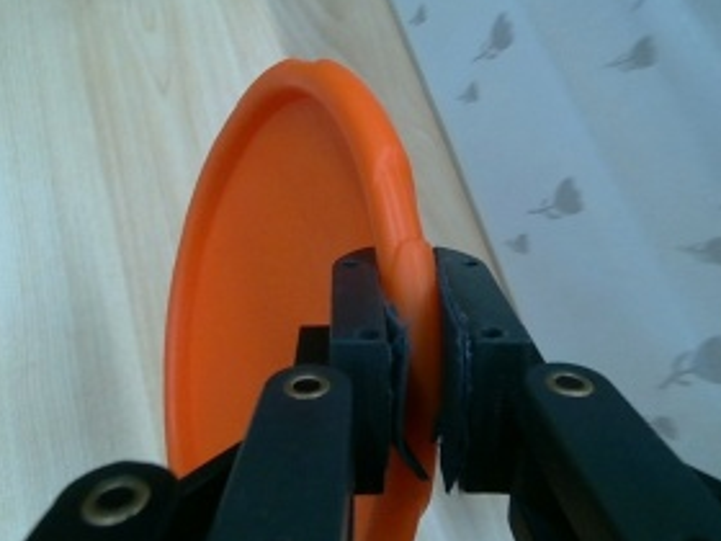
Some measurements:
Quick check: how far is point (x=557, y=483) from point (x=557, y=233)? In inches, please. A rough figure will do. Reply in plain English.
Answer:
The estimated distance from point (x=557, y=233) to point (x=557, y=483) is 9 inches.
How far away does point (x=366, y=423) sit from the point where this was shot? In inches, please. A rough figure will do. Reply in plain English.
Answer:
Seen from the camera, point (x=366, y=423) lies at a depth of 3 inches.
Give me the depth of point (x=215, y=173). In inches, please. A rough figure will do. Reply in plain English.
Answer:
From the lens, point (x=215, y=173) is about 9 inches away.
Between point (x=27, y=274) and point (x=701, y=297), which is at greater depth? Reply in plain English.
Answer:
Comparing point (x=701, y=297) and point (x=27, y=274), the more distant object is point (x=27, y=274).
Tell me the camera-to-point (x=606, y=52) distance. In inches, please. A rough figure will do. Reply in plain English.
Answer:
The distance from the camera to point (x=606, y=52) is 9 inches.
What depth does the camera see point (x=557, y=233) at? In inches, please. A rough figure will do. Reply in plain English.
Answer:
The z-distance from the camera to point (x=557, y=233) is 11 inches.
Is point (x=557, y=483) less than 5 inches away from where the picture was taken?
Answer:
yes
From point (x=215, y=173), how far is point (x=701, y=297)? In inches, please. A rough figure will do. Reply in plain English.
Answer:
The Euclidean distance from point (x=215, y=173) to point (x=701, y=297) measures 8 inches.
